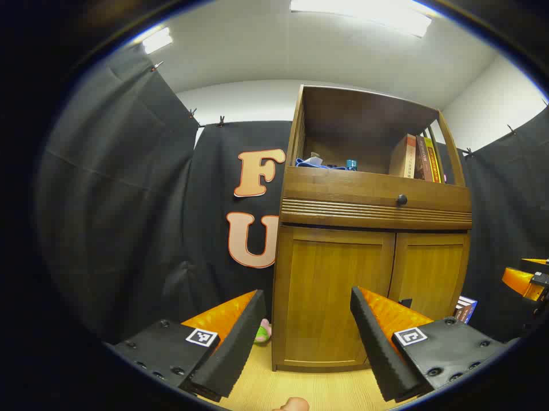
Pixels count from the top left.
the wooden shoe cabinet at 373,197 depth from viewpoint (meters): 0.39
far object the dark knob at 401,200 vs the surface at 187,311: surface at 187,311
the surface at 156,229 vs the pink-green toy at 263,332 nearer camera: pink-green toy at 263,332
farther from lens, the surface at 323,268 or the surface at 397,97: surface at 397,97
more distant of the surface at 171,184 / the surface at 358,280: surface at 171,184
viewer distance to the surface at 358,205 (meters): 0.39
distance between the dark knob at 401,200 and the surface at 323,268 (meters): 0.26
